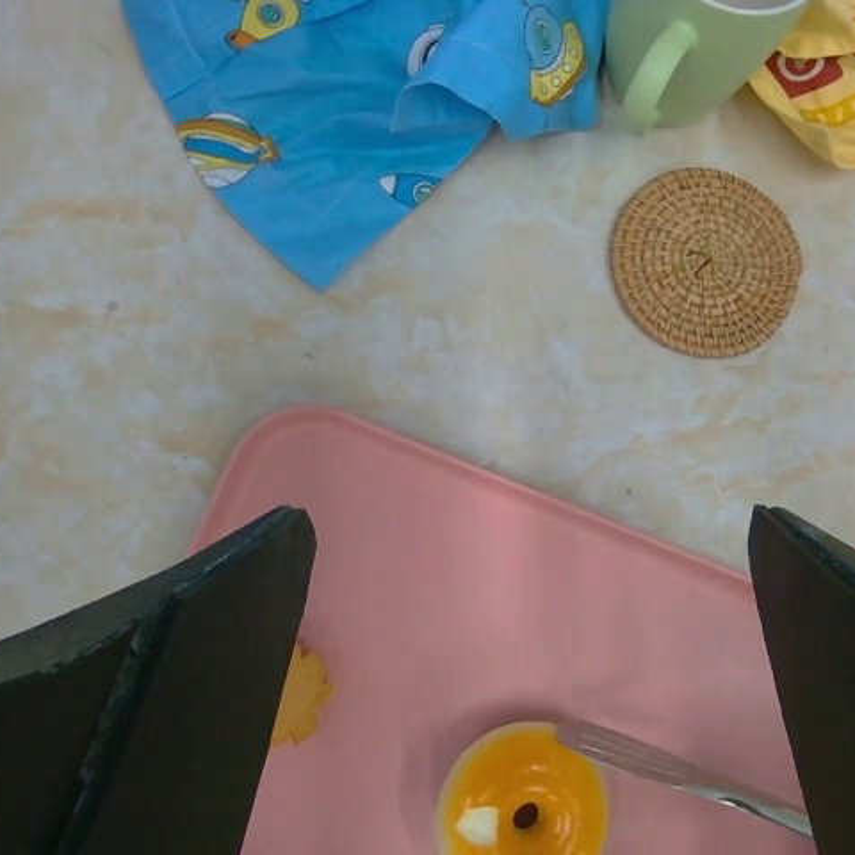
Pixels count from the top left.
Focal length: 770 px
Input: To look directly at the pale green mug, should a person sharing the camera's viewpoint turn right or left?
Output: right
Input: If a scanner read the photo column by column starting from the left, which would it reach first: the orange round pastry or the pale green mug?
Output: the orange round pastry
